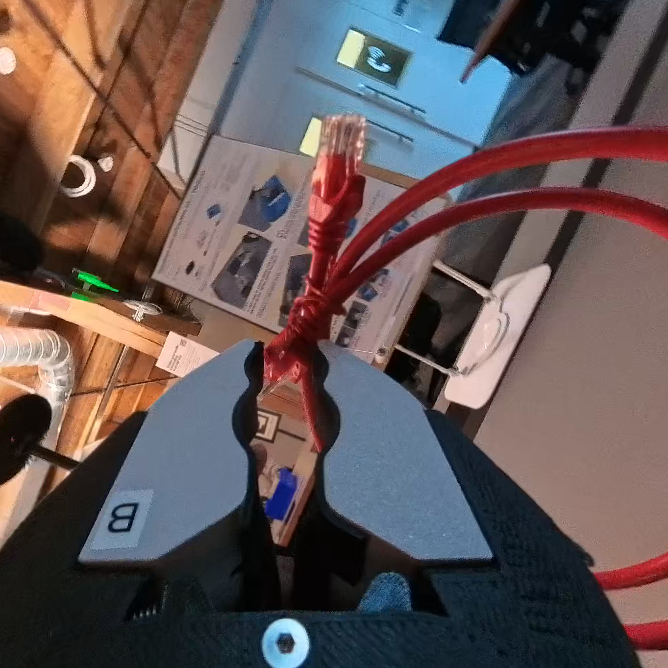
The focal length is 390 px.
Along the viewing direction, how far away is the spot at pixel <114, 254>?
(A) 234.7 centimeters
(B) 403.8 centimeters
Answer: (B) 403.8 centimeters
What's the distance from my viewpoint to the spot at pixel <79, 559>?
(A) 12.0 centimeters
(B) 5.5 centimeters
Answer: (B) 5.5 centimeters
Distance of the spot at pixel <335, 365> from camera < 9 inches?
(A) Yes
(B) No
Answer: (A) Yes
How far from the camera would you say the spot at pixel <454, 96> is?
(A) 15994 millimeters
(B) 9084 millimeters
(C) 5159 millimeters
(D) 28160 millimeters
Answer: (C) 5159 millimeters
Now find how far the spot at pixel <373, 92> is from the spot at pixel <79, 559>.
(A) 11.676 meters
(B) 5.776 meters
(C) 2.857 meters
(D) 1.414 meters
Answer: (B) 5.776 meters
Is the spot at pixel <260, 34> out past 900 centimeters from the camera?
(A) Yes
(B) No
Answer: (B) No
